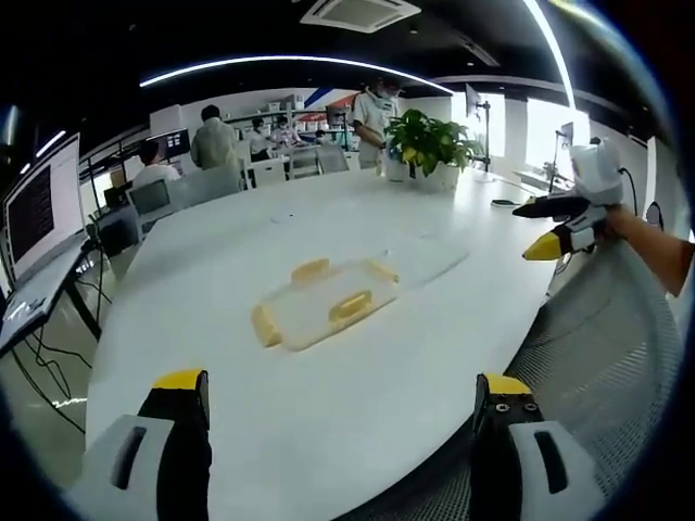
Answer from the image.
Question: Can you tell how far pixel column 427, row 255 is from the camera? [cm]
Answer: Around 40.0 centimeters.

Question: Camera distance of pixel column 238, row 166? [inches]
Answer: Approximately 87.5 inches.

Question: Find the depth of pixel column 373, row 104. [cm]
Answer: The camera is 145.6 centimeters from pixel column 373, row 104.

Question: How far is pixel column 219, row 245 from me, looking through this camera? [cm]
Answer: Pixel column 219, row 245 sits about 48.8 centimeters away.

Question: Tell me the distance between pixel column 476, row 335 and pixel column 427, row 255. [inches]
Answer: Around 7.7 inches, point to point.

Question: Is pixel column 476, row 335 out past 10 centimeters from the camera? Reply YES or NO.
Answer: YES

